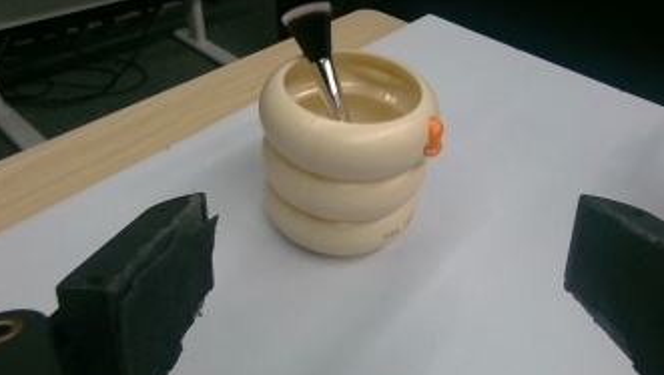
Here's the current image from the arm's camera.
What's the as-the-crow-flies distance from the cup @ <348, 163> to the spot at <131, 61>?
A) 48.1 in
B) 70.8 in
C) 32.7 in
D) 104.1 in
B) 70.8 in

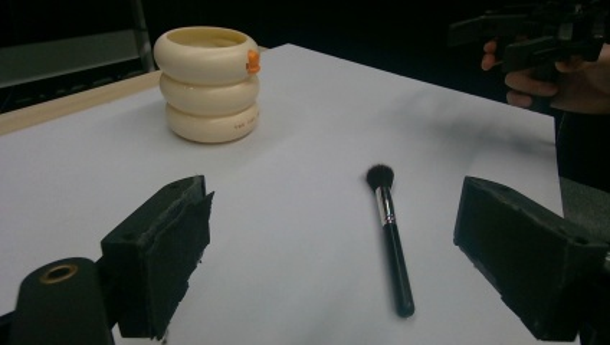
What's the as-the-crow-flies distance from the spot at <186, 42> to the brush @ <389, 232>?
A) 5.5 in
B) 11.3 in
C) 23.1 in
B) 11.3 in

